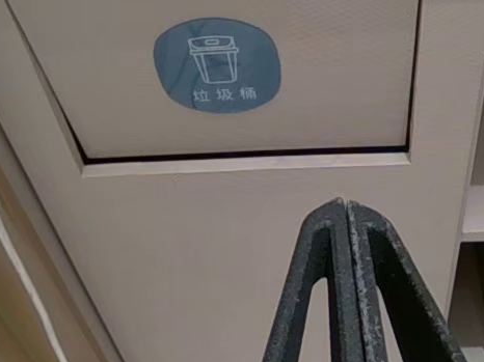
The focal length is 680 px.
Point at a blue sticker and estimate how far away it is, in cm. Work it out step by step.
Pixel: (215, 52)
Opposite edges: (155, 65), (279, 65)
Size in pixels = 279 − 155 = 124 px
Actual size ≈ 10.0 cm
Distance = focal length × actual size / size in pixels = 680 × 10.0 / 124 = 54.8 cm
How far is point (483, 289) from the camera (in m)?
1.09
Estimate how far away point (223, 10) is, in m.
0.50
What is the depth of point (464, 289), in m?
1.14
